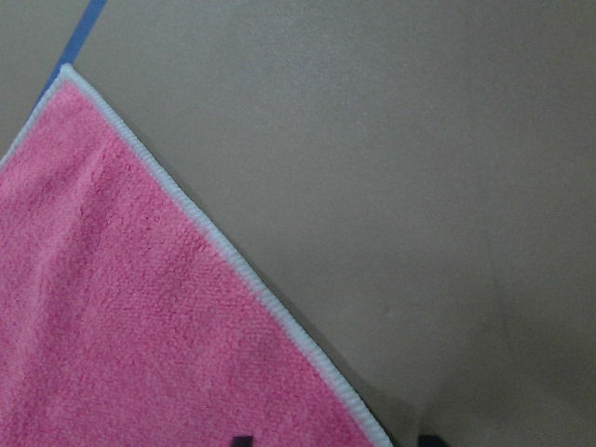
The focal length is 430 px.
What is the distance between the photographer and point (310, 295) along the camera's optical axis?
16.7cm

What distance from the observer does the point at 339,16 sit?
0.173 meters

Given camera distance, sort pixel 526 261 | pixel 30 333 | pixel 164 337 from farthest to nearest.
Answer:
1. pixel 30 333
2. pixel 164 337
3. pixel 526 261

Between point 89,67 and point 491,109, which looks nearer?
point 491,109

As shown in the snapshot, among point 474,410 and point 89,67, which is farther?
point 89,67

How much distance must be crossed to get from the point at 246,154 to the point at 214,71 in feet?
0.140

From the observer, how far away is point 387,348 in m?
0.155

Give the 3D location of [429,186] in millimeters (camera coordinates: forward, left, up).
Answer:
(155, -48, 13)

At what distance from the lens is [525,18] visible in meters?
0.149

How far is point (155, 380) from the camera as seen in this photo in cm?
18.3

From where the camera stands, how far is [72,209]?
20.9cm

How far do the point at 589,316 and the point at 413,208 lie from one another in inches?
2.55

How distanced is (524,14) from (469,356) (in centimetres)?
12.0

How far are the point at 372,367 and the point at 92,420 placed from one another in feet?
0.427

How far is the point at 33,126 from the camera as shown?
0.228m

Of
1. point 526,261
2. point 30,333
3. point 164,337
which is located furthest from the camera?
point 30,333

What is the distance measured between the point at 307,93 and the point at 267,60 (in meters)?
0.025

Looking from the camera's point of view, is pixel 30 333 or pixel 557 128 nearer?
pixel 557 128

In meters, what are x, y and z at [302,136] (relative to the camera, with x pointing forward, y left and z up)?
(0.174, -0.002, 0.035)

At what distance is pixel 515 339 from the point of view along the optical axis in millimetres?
141

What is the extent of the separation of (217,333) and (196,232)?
0.143ft

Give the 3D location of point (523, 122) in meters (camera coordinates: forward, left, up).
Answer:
(0.146, -0.077, 0.034)

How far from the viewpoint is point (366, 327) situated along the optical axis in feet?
0.520
